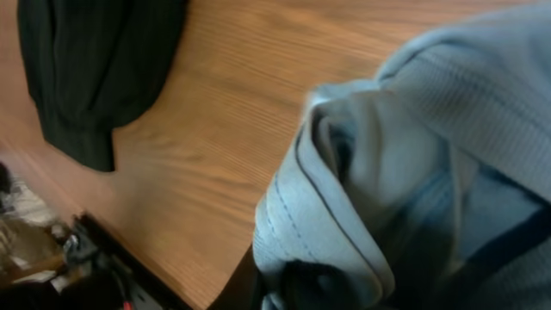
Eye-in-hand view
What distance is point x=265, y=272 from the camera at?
Looks like 0.075 m.
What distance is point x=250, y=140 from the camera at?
Looks like 0.275 m.
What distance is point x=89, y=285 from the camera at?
Looks like 0.358 m.
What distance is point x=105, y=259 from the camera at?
Looks like 0.401 m.
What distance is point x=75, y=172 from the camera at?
Looks like 0.475 m.
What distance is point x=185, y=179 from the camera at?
Looks like 0.332 m.
